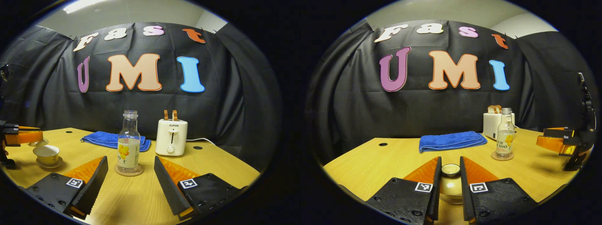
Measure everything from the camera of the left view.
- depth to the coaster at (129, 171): 21.8 centimetres
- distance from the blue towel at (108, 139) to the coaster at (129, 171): 28.5 centimetres
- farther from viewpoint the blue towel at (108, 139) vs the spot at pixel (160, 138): the blue towel at (108, 139)
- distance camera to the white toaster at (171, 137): 34.9 centimetres
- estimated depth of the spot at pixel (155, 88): 56.4 centimetres
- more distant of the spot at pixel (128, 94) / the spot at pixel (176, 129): the spot at pixel (128, 94)
